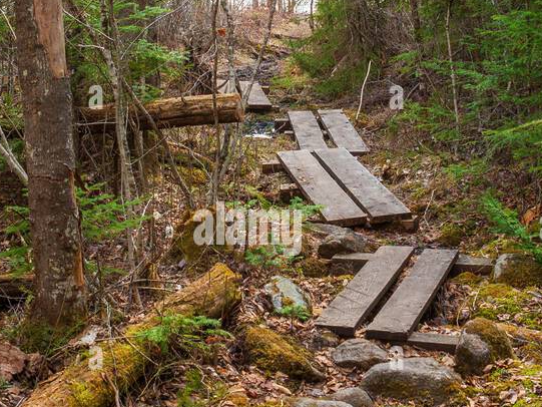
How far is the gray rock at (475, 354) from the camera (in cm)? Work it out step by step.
Endpoints: (465, 331), (465, 377)
Actual size ≈ 33.7 cm
Size in pixels = 377 - 331 = 46 px
Focal length ≈ 860 px
Depth = focal length * actual size / size in pixels = 860 * 33.7 / 46 = 630.0 cm
